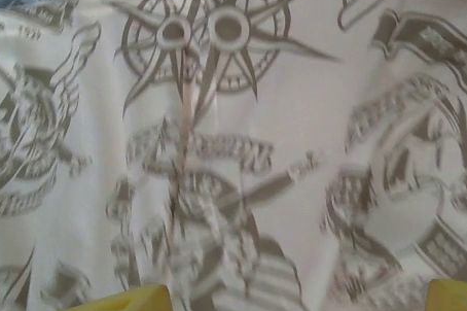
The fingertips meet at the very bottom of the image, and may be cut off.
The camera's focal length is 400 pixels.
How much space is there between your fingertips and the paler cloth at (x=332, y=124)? Right now, the paler cloth at (x=332, y=124) is 12.9 centimetres from the gripper tips.
